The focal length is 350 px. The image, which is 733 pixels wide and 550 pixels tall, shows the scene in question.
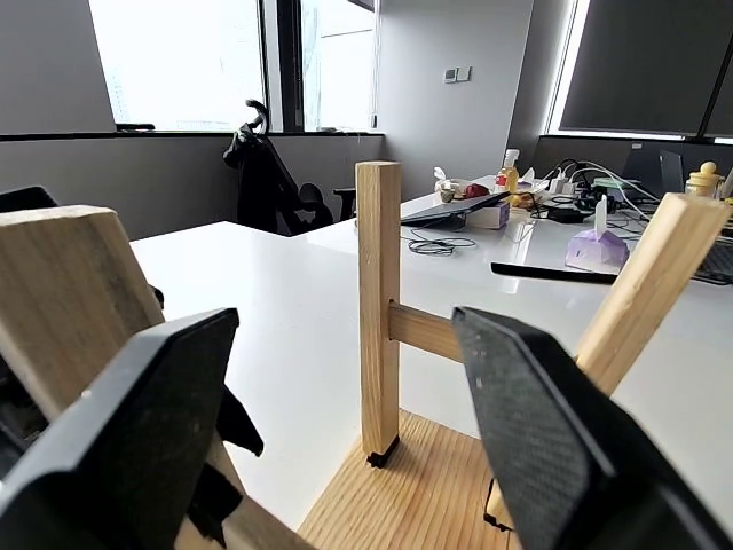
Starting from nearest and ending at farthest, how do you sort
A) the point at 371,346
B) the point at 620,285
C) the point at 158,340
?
1. the point at 158,340
2. the point at 620,285
3. the point at 371,346

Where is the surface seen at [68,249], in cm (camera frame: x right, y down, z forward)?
(-7.7, -1.2, 9.3)

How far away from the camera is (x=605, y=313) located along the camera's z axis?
14.1 cm

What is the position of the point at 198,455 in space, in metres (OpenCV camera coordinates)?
(-0.036, 0.036, 0.078)

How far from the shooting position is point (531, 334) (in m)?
0.07

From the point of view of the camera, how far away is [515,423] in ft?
0.23

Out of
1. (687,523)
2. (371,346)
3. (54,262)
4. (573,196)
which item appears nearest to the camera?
(687,523)

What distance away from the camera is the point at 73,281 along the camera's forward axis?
94 millimetres

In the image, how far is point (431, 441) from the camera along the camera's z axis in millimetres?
277

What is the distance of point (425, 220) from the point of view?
921mm

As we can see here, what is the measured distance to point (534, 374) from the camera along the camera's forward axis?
0.209 ft

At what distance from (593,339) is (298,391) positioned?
27.5cm

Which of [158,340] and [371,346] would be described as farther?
[371,346]

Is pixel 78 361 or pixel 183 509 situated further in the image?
pixel 78 361

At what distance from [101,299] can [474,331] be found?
0.10m

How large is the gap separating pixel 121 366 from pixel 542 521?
0.08m

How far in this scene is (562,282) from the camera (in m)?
0.62

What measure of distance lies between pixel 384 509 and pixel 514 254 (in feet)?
2.15

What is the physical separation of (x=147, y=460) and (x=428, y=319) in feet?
0.51

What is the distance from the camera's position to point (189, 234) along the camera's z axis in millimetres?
813

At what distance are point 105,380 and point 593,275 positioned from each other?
2.448 feet

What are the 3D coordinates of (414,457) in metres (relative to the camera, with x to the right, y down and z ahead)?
(0.042, 0.122, 0.261)
